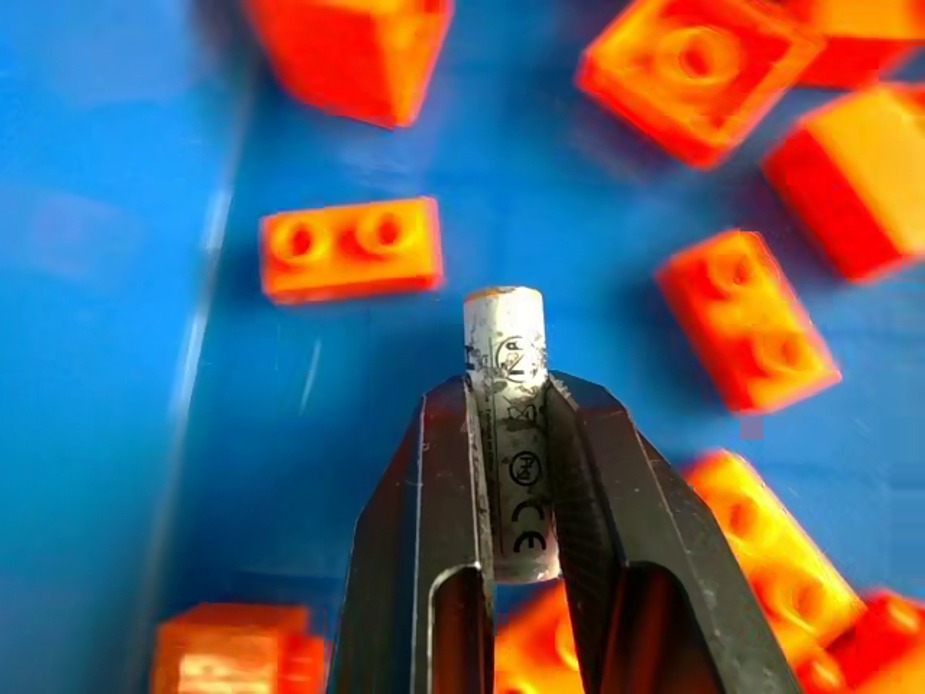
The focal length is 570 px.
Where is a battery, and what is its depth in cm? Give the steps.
Pixel: (508, 418)
Edge pixels: (501, 288), (523, 582)
Span in the image = √((523 − 501)² + (582 − 288)²) = 295 px
Physical span ≈ 4.9 cm
Distance = focal length × physical span ÷ span in the image = 570 × 4.9 ÷ 295 = 9.5 cm
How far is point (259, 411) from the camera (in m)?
0.119
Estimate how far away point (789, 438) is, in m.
0.116
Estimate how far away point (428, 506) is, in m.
0.067
